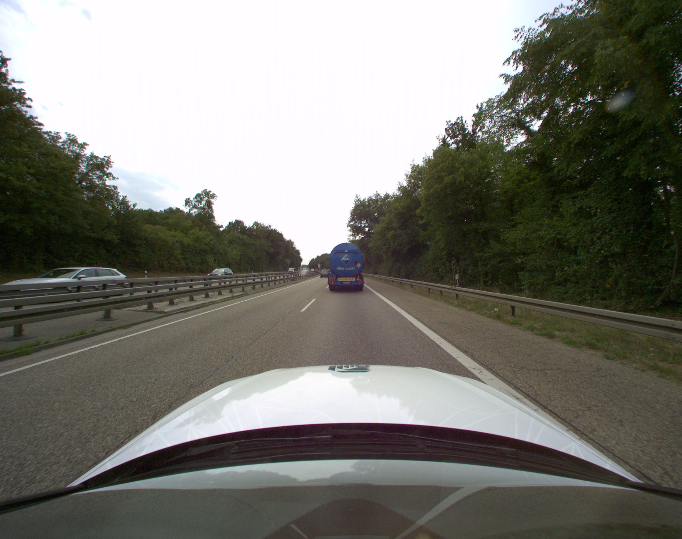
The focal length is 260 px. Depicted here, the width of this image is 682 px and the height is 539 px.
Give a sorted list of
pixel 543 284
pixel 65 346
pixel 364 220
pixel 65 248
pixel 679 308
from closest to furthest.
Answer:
pixel 65 346
pixel 679 308
pixel 543 284
pixel 65 248
pixel 364 220

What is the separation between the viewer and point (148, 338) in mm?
5735

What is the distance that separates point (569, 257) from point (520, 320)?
5307mm

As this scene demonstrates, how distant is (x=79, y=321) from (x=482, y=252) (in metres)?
18.7

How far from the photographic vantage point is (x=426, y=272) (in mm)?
25221

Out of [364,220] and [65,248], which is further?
[364,220]

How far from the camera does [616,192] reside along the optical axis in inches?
291

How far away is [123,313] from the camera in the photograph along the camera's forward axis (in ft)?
27.6

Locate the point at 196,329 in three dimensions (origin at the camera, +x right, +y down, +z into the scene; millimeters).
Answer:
(-3873, 1559, 6611)

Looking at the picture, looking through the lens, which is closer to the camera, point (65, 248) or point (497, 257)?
point (497, 257)

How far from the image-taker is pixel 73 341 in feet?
18.6

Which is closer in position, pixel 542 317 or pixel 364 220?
pixel 542 317

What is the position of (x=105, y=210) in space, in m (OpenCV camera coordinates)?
(-22.57, -5.33, 23.93)

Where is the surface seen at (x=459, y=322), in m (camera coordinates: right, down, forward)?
(3.13, 1.49, 7.03)

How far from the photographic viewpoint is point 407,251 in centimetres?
2872

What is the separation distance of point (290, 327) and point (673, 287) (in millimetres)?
9798

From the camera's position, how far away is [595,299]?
310 inches

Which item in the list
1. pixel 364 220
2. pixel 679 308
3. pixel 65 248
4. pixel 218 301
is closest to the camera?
pixel 679 308

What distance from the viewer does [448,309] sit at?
9.41 meters

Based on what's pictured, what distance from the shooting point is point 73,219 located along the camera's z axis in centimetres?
2047

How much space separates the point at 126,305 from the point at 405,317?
856 centimetres

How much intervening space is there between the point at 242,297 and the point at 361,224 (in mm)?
42396

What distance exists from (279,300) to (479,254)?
11580mm
